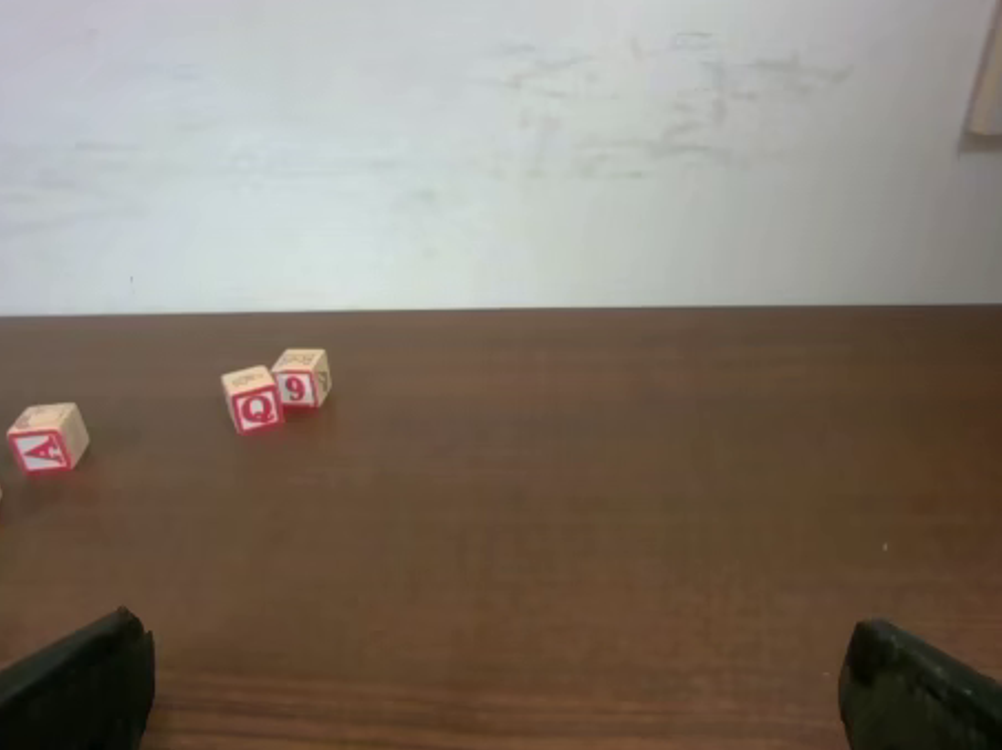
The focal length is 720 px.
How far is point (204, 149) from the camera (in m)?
0.570
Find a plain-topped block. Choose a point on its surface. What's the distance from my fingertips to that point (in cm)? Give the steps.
Where the fingertips would meet: pixel (492, 653), depth: about 9.5 cm
Plain-topped block: pixel (49, 439), depth: about 42.1 cm
Ahead = object depth - fingertip depth = 42.1 - 9.5 = 32.6 cm
Right of the fingertips: about -26.2 cm
Down from the fingertips: about -0.6 cm
Straight-line distance = sqrt(ahead^2 + right^2 + down^2) = sqrt(32.6^2 + (-26.2)^2 + (-0.6)^2) = 41.8 cm
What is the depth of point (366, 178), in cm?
57.8
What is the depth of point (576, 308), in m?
0.623
